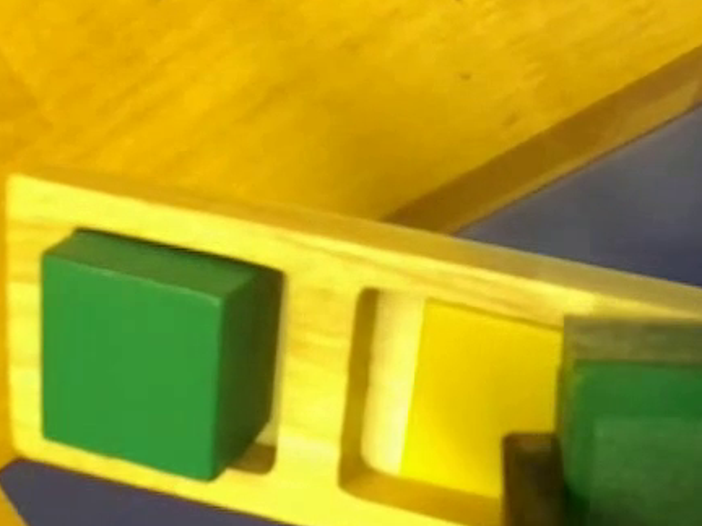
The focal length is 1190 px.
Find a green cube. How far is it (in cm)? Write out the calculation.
Position in the image: (156, 319)
Endpoints: (43, 333), (273, 381)
Apparent span = √((273 - 43)² + (381 - 333)²) = 235 px
Physical span ≈ 3.7 cm
Distance from the camera = focal length · physical span / apparent span = 1190 · 3.7 / 235 = 18.7 cm
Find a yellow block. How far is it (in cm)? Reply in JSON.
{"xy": [489, 356], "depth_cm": 19.1}
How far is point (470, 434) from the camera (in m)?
0.20
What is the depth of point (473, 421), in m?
0.20
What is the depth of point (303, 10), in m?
0.31
